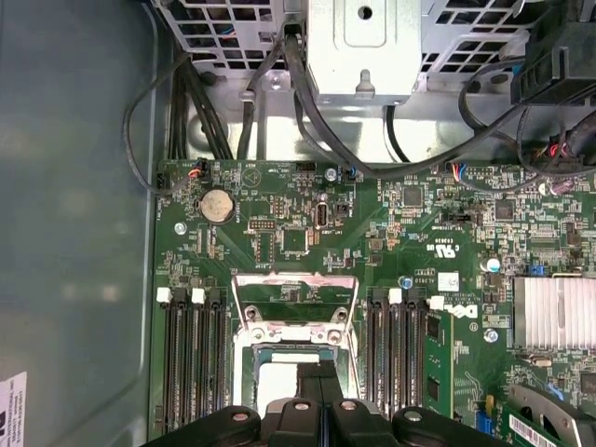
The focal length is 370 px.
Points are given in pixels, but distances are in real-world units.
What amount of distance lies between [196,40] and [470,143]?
6.77 inches

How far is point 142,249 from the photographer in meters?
0.222

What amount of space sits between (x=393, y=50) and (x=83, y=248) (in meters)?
0.159

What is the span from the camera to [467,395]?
0.225m

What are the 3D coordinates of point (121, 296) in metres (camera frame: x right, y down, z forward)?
(-0.094, 0.037, 0.198)

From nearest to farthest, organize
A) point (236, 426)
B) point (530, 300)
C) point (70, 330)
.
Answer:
point (236, 426), point (70, 330), point (530, 300)

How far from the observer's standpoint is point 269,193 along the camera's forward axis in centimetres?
23.4

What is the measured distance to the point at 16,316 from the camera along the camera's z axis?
4.87 inches

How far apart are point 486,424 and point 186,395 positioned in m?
0.179

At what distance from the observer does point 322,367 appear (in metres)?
0.150

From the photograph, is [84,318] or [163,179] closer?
[84,318]

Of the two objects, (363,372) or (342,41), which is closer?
(342,41)

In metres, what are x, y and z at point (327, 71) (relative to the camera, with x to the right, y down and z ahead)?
(0.013, -0.066, 0.155)

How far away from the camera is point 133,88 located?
206mm

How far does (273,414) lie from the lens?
4.11 inches

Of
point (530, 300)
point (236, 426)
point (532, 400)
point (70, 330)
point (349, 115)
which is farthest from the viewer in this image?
point (349, 115)

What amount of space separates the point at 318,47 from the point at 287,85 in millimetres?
98

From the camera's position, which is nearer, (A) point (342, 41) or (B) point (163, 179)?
(A) point (342, 41)

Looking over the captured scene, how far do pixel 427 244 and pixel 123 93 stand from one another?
0.196 meters

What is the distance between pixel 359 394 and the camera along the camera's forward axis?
22.4cm

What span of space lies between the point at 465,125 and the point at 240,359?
0.212 metres

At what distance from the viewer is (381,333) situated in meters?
0.226

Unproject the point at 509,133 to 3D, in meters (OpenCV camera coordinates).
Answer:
(0.137, -0.060, 0.234)
